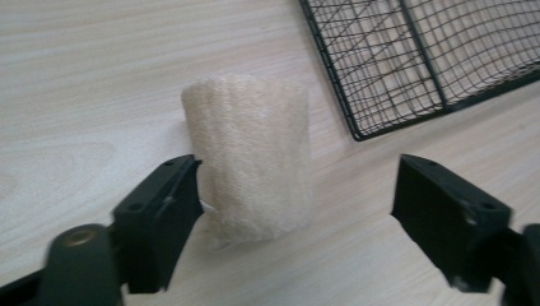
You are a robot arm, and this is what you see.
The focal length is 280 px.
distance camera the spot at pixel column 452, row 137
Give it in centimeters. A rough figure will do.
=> approximately 24cm
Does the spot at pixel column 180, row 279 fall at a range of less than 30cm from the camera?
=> yes
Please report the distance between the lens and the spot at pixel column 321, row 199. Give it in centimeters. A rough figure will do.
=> approximately 19cm
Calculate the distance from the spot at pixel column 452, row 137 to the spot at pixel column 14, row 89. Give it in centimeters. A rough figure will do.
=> approximately 31cm
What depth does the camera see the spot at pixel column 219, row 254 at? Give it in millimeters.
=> approximately 171mm
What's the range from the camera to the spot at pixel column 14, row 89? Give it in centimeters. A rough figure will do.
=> approximately 15cm
